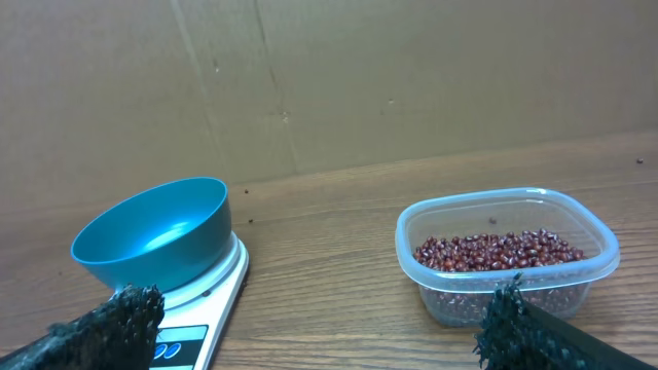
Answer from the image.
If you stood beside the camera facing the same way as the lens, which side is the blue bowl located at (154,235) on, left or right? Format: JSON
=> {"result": "left"}
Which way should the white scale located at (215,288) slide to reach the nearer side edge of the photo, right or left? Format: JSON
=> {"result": "left"}
